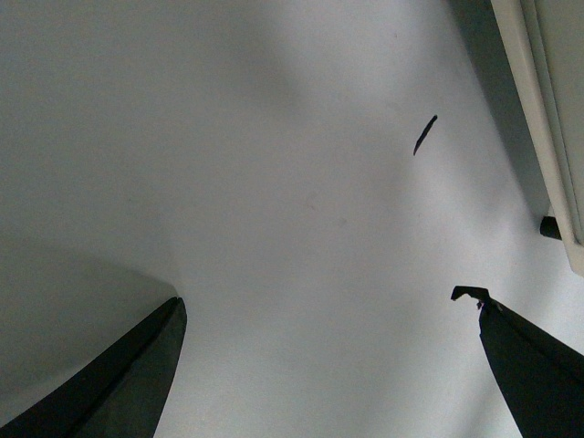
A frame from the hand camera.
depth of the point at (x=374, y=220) Approx. 15.1 centimeters.
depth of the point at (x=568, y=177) Approx. 19.4 centimeters.
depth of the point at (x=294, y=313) Approx. 13.0 centimeters.
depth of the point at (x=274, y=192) Approx. 11.6 centimeters.
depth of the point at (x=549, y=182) Approx. 20.2 centimeters.
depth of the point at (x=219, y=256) Approx. 10.7 centimeters.
